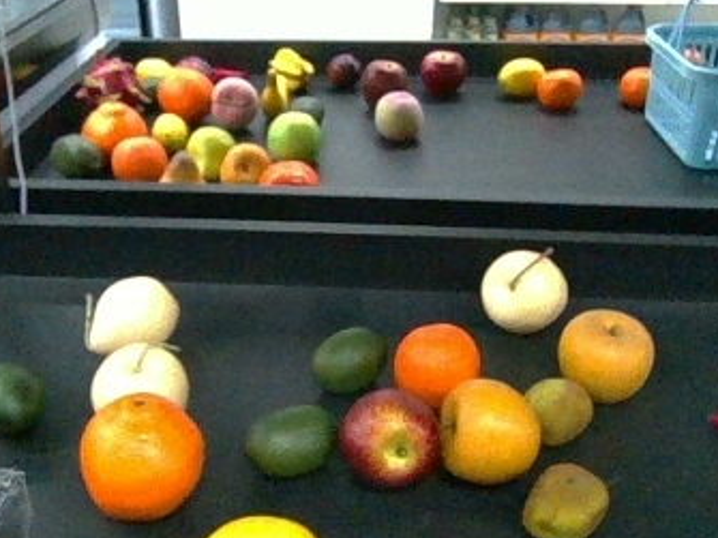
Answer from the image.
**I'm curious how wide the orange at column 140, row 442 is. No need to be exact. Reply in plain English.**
The estimated width of the orange at column 140, row 442 is 9 centimeters.

